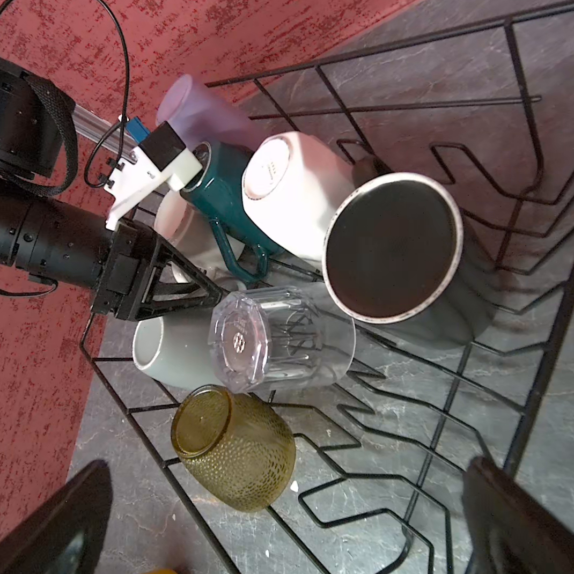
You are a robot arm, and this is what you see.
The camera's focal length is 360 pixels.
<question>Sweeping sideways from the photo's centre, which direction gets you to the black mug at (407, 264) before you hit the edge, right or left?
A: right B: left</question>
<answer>A</answer>
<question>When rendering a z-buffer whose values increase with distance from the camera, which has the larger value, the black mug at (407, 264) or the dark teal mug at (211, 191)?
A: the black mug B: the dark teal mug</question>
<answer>B</answer>
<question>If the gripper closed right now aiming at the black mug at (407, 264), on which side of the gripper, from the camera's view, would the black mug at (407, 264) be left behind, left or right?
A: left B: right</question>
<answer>B</answer>
